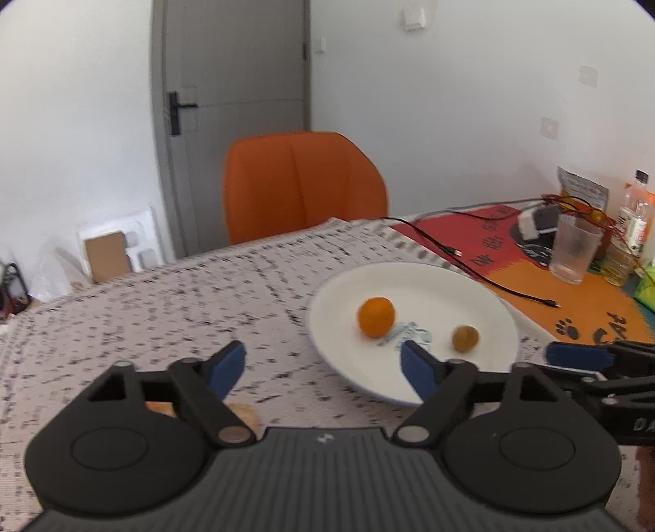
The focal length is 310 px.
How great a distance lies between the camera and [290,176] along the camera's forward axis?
30.59 inches

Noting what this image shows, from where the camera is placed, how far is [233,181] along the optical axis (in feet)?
2.12

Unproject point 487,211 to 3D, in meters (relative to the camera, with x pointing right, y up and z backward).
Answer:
(0.413, 0.157, -0.688)

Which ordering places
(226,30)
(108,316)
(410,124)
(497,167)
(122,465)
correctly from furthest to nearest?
(226,30) > (410,124) > (497,167) > (108,316) > (122,465)

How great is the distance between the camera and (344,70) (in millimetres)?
1242

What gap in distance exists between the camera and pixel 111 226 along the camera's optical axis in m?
1.30

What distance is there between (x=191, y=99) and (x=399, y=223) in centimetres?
132.0

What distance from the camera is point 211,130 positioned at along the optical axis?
4.559 feet

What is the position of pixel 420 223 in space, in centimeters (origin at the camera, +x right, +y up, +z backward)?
(19.4, 10.2, -59.7)

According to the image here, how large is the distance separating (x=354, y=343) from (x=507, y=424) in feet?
0.77

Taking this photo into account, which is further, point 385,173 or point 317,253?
point 385,173

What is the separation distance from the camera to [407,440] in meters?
0.06

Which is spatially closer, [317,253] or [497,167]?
[317,253]

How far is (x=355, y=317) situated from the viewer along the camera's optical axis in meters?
0.31

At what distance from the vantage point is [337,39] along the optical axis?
1.19 metres

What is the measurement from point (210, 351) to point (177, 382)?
215 mm

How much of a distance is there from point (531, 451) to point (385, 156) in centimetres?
129.4

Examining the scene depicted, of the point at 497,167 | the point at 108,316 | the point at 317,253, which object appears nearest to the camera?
the point at 108,316

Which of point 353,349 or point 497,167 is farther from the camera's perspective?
point 497,167

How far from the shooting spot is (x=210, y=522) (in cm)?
3.4

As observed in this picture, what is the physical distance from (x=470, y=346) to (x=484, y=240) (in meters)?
0.35

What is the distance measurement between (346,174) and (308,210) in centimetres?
15.1

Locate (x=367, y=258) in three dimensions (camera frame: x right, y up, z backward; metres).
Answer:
(0.062, 0.023, -0.446)
